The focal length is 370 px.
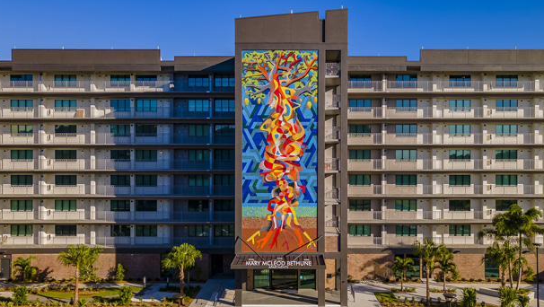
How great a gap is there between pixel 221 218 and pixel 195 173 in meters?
5.40

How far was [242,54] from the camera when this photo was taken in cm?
3127

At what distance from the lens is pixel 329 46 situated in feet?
101

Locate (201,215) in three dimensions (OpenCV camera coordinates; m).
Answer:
(-7.31, 6.49, 38.82)

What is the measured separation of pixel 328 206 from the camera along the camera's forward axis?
35739 millimetres

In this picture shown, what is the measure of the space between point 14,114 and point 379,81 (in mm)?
38348

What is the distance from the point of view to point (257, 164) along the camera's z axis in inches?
1215

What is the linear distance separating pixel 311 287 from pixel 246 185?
11608mm

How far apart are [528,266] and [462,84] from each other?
19.1m

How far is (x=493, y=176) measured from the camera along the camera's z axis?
3841cm

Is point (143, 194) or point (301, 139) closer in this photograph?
point (301, 139)

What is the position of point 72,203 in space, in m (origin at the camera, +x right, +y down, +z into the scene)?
(-20.87, 5.21, 39.35)

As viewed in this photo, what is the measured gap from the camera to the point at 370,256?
3733cm

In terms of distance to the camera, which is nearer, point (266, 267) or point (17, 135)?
point (266, 267)

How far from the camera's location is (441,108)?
39.0 metres

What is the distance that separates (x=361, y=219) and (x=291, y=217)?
36.7ft

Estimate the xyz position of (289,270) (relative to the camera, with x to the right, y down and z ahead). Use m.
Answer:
(1.60, 10.66, 33.80)

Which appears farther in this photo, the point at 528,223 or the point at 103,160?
the point at 103,160

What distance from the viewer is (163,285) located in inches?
1429

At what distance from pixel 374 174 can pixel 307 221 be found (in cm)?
1174

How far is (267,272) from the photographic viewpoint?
33.8 metres
